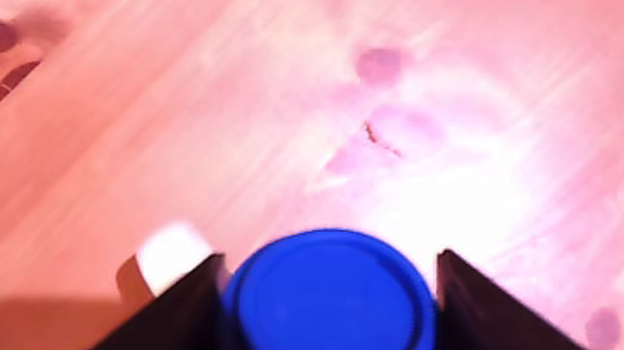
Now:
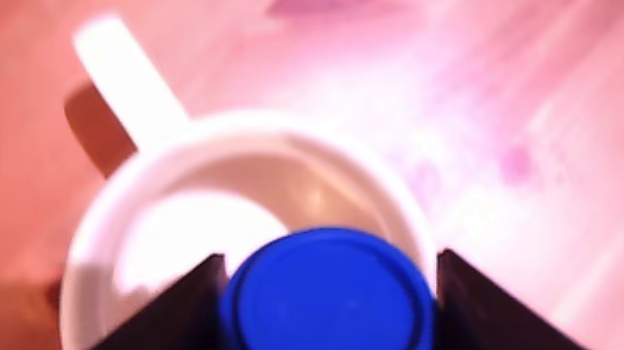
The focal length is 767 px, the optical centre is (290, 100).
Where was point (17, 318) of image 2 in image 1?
out of view
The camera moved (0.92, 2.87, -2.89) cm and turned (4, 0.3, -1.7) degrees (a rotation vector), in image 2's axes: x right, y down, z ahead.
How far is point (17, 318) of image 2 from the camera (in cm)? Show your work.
Match in image 1: out of view, so can't triangulate
Estimated depth ≈ 24.6 cm
